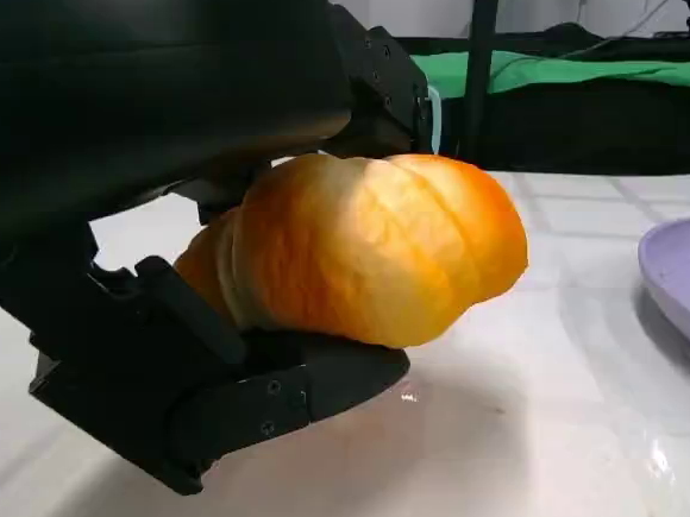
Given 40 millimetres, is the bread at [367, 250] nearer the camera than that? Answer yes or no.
No.
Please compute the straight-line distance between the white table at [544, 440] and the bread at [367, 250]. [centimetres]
~10.5 centimetres.
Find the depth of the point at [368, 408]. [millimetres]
~169 millimetres.
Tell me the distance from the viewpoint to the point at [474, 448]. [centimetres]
~14.9 centimetres.
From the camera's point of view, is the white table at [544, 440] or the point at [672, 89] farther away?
The point at [672, 89].
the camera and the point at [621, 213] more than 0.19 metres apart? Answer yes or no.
Yes.
